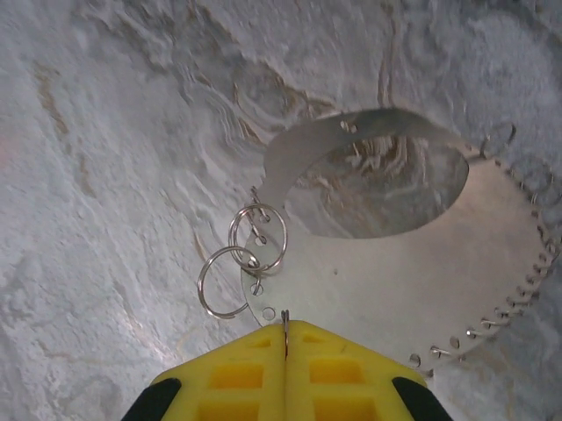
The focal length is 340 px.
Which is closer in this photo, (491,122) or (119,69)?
(491,122)

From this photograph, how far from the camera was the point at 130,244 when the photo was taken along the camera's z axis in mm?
218

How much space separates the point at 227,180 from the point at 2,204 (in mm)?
163

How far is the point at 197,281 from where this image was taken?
0.208 metres

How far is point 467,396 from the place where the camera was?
0.176 m

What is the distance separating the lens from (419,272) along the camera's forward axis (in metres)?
0.190

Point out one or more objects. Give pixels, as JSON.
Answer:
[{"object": "keyring", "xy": [284, 242]}]

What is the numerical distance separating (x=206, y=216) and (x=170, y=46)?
0.425 ft

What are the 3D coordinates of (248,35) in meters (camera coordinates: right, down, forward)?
(-0.024, -0.122, 0.237)

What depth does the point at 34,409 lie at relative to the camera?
0.675ft

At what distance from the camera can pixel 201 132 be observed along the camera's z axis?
0.745 ft

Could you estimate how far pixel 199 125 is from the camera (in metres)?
0.228

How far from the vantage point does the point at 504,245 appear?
0.187 metres

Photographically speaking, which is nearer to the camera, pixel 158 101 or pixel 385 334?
pixel 385 334

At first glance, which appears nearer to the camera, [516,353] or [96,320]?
[516,353]

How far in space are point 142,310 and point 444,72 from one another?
0.238 m

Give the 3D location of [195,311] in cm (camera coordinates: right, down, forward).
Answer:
(-5.2, 6.0, 20.4)

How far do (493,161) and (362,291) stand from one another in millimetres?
107
